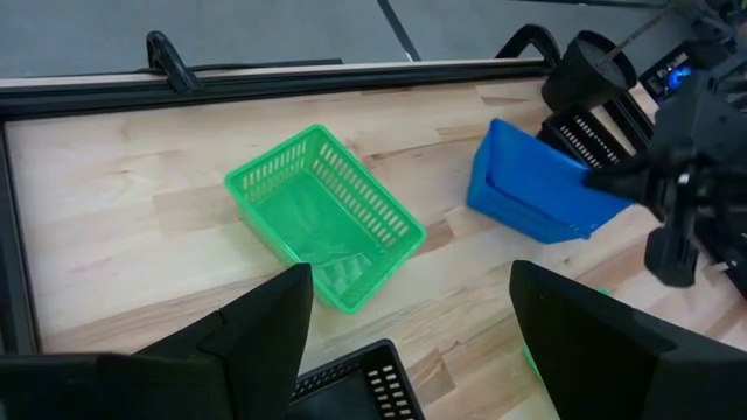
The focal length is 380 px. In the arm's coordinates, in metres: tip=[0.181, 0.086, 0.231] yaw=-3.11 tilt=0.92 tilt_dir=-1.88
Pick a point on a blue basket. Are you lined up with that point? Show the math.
Blue basket: at (531, 186)
Going straight down, the gripper lands at: (272, 368)
Error right in the picture ≈ 0.250 m
Error up in the picture ≈ 0.192 m
Picture right, in the arm's axes = (cos(yaw), sin(yaw)) = (cos(-3.11), sin(-3.11)) = (-1.000, -0.032)
Picture up, in the arm's axes = (-sin(yaw), cos(yaw)) = (0.032, -1.000)
Move = error right · picture right + error up · picture up = 0.250 · (-1.000, -0.032) + 0.192 · (0.032, -1.000) = (-0.244, -0.200) m
New position = tip + move = (0.181, 0.086) + (-0.244, -0.200) = (-0.063, -0.114) m
Distance to move = √((-0.244)² + (-0.200)²) = 0.315 m
Lined up (within 0.02 m)? 0.315 ≥ 0.02, so no
